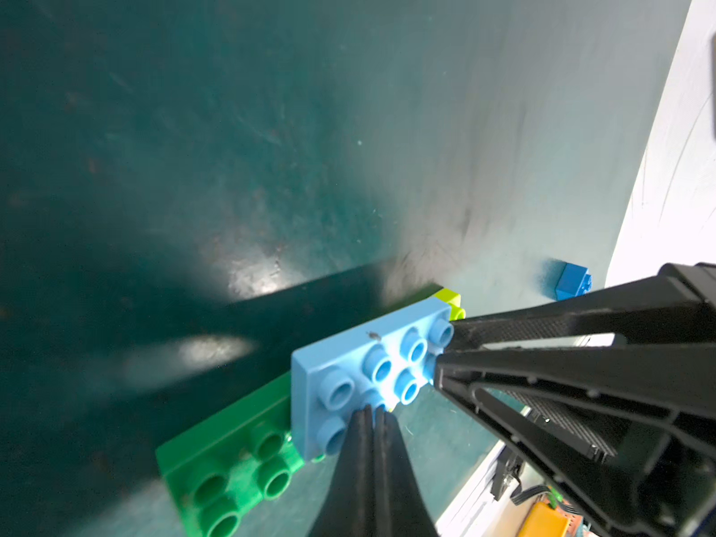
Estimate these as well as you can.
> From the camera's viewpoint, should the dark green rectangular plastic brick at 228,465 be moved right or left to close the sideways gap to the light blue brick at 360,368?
Right.
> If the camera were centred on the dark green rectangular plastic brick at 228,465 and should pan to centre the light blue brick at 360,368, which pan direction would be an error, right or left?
Left.
